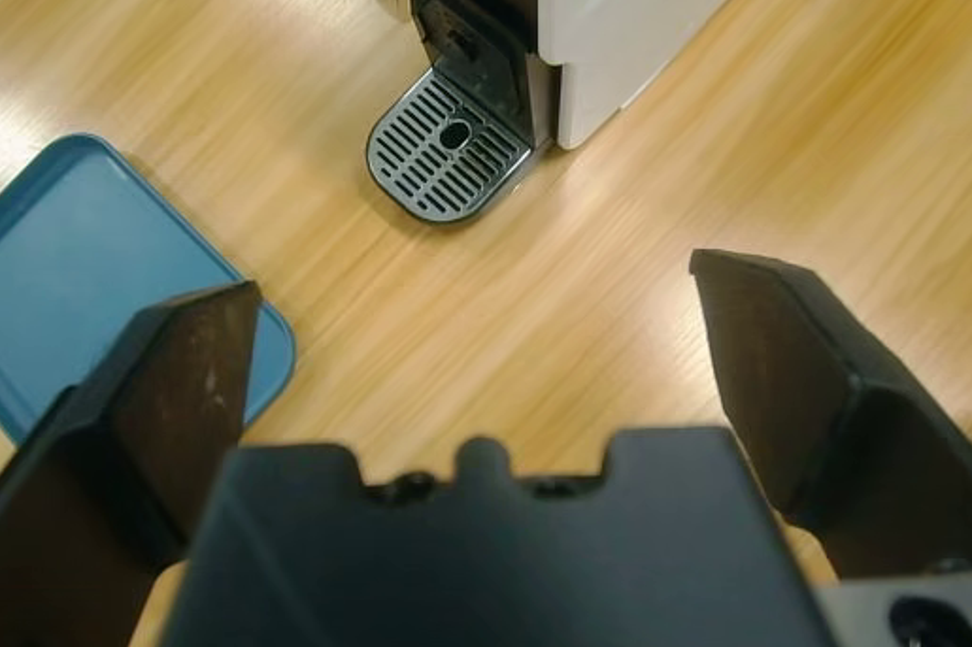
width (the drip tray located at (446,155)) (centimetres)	8.1
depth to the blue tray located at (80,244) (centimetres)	36.5
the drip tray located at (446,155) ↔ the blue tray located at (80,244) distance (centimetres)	24.9
